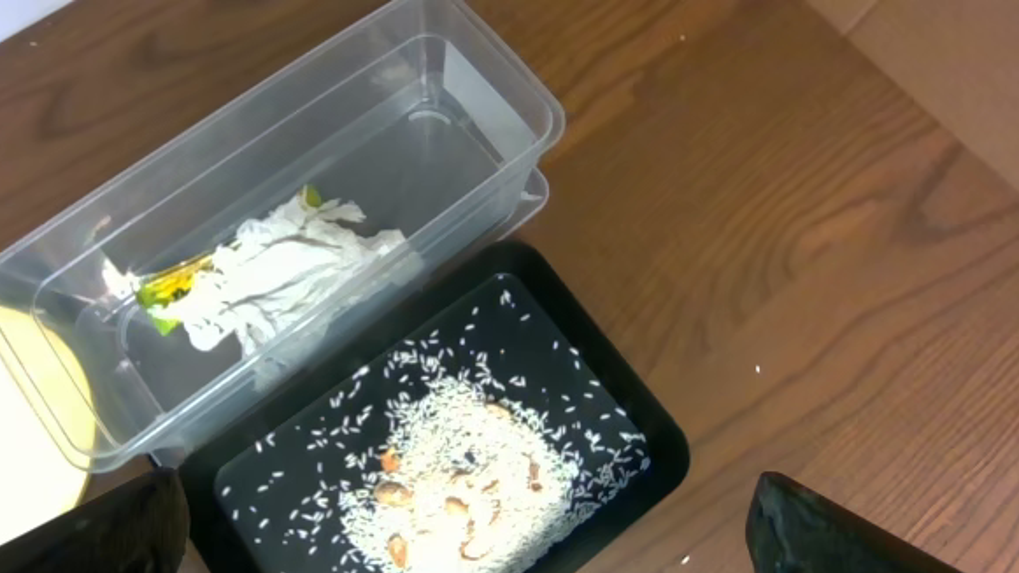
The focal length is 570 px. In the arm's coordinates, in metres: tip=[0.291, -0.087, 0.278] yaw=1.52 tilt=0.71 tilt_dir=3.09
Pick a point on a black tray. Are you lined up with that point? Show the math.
Black tray: pixel (556, 330)
Going straight down, the gripper lands at: (461, 489)
Offset right in the image ≈ 0.067 m
Offset up in the image ≈ 0.109 m
Image right, in the arm's axes = (cos(yaw), sin(yaw)) = (cos(1.52), sin(1.52)) = (0.051, 0.999)
Image up, in the arm's axes = (-sin(yaw), cos(yaw)) = (-0.999, 0.051)
Move = offset right × image right + offset up × image up = 0.067 × (0.051, 0.999) + 0.109 × (-0.999, 0.051) = (-0.105, 0.072) m
New position = tip + move = (0.291, -0.087) + (-0.105, 0.072) = (0.186, -0.015) m
Distance to move = √((-0.105)² + 0.072²) = 0.127 m
Lined up (within 0.02 m)? 0.127 ≥ 0.02, so no
